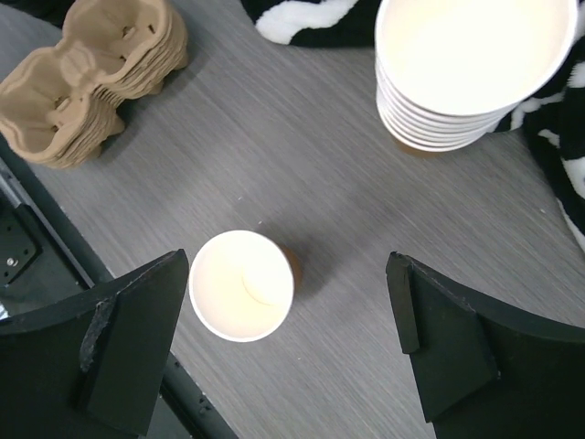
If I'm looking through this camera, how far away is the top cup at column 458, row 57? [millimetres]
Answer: 171
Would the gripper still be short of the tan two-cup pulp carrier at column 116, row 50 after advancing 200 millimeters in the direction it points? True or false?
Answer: True
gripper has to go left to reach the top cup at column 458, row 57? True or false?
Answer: False
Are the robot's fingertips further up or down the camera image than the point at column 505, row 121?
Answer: Down
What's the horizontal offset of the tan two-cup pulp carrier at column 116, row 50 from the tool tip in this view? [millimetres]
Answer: 192 to the left
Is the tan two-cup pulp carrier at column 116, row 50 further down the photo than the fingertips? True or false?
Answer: False
